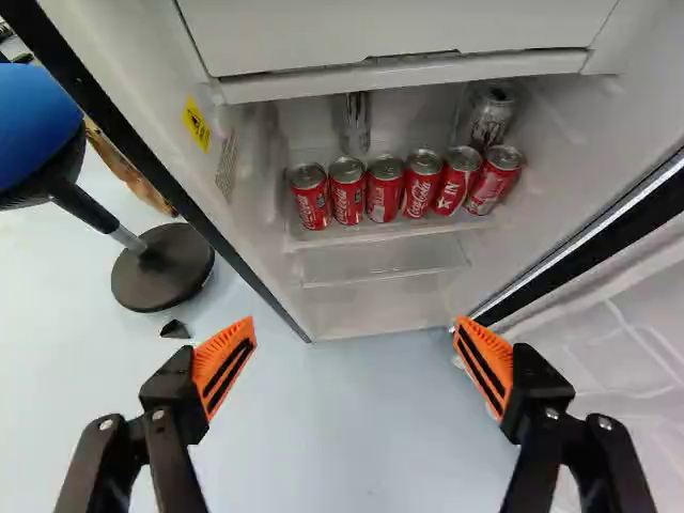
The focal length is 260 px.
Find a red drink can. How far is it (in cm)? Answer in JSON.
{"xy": [386, 171], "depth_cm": 37.0}
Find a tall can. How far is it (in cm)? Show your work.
Pixel: (345, 171)
Endpoints: (346, 156), (346, 224)
Span in the image = 224 - 156 = 68 px
Actual span ≈ 10.7 cm
Depth = focal length · actual span / span in the image = 260 · 10.7 / 68 = 40.9 cm
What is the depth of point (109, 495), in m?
0.084
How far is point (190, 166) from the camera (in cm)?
19.0
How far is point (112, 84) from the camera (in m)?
0.134
